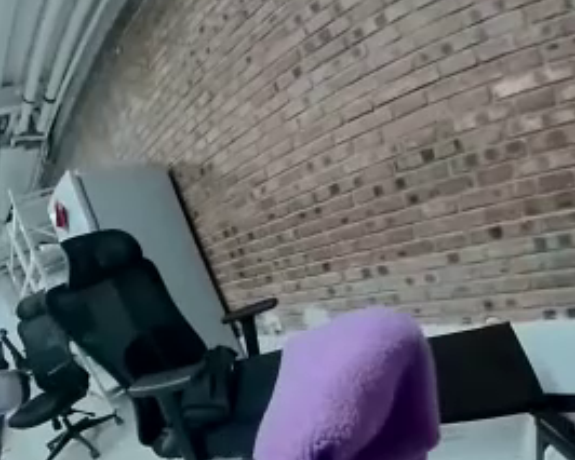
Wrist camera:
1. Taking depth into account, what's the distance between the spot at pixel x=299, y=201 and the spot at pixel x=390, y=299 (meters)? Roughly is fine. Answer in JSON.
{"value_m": 0.54}
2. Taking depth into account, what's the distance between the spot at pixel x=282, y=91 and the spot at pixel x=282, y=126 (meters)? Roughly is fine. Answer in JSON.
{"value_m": 0.13}
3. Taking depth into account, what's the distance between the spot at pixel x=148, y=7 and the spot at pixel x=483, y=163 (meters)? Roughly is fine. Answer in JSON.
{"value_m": 1.82}
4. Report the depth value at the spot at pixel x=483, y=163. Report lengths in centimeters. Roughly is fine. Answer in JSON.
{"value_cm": 92}
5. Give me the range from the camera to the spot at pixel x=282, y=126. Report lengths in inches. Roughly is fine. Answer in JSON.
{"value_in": 52}
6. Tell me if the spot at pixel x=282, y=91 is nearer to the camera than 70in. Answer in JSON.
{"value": true}
